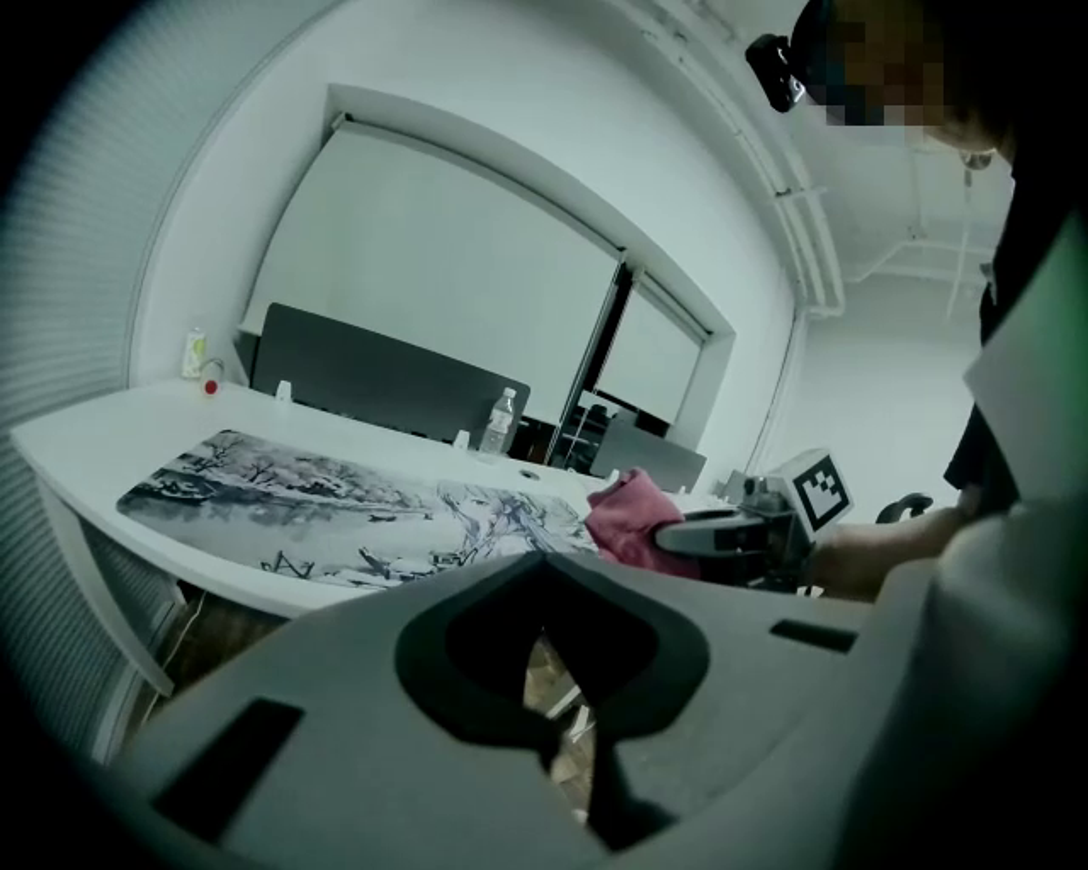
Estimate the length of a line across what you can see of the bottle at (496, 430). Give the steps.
Real size ≈ 20.5 cm
Opposite edges: (489, 454), (511, 388)
Size in pixels = sqrt((511 - 489)^2 + (454 - 388)^2) = 70 px
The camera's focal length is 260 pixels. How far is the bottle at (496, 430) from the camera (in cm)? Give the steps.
Depth = focal length * real size / size in pixels = 260 * 20.5 / 70 = 76.1 cm
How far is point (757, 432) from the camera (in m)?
1.85
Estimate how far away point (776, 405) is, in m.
1.88
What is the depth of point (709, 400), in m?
1.40
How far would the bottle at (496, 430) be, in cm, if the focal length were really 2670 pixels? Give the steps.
Depth = focal length * real size / size in pixels = 2670 * 20.5 / 70 = 781.9 cm
